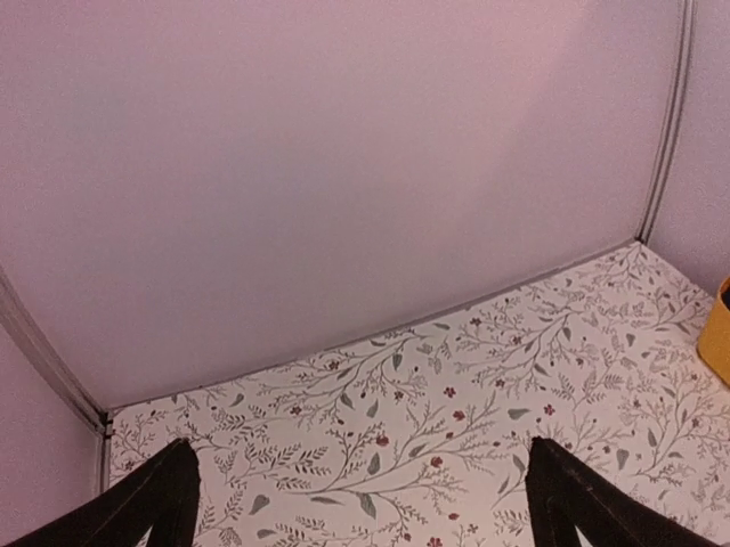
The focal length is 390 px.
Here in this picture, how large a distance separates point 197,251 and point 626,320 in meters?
0.682

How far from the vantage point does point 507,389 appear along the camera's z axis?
0.500m

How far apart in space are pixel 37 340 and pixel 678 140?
1.213 m

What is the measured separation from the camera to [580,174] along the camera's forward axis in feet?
1.959

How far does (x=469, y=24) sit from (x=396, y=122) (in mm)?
158

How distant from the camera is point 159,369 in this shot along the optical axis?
517mm

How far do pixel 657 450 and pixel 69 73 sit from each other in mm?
823

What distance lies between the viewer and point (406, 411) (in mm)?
491

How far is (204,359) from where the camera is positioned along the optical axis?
1.759ft

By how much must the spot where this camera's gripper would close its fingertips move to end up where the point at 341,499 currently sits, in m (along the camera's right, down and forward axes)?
(-0.024, 0.218, 0.305)

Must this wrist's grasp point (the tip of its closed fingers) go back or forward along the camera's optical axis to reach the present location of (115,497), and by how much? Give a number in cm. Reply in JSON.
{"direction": "back", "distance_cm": 3.4}

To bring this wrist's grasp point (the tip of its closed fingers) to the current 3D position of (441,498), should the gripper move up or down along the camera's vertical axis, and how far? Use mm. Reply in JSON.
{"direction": "down", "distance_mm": 214}

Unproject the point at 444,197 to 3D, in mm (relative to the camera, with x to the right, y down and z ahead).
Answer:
(115, -98, 526)

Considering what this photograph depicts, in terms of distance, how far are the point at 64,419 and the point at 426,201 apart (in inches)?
24.67

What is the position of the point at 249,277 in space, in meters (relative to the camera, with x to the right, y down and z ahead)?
(-0.145, 0.012, 0.489)

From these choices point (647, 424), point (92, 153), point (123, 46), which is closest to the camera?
point (123, 46)

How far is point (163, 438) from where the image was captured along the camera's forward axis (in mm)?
471

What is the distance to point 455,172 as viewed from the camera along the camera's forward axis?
1.671 feet

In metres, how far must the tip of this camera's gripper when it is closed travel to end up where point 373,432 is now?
0.410

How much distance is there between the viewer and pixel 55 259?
37.4 cm

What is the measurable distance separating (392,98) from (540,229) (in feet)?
1.213

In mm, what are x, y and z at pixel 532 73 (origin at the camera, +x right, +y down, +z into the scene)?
(237, -272, 460)

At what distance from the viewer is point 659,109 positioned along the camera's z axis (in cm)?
58.7

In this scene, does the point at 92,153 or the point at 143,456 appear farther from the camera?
the point at 143,456

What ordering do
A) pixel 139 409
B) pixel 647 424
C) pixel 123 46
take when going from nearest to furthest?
1. pixel 123 46
2. pixel 647 424
3. pixel 139 409

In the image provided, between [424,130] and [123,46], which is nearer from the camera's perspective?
[123,46]

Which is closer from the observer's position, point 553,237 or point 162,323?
point 162,323
